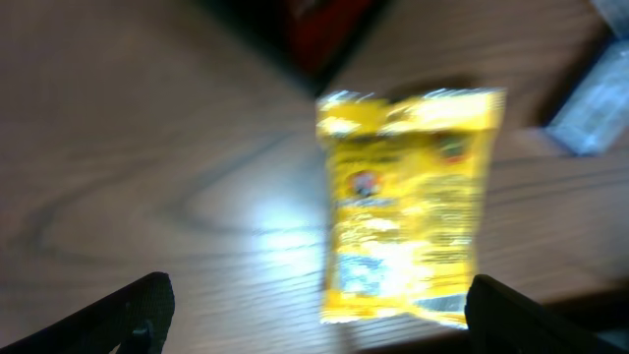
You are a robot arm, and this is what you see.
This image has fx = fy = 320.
What depth would a depth sensor at the camera report for the yellow packet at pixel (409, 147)?
A. 12.7 cm
B. 21.0 cm
C. 7.7 cm
B
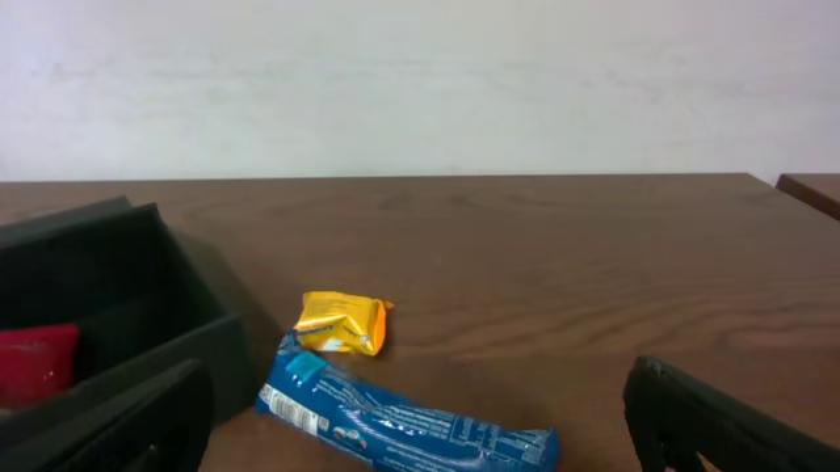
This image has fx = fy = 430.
What depth would a depth sensor at the camera report for the blue packet at pixel (400, 437)?
A. 22.2 cm
B. 43.1 cm
A
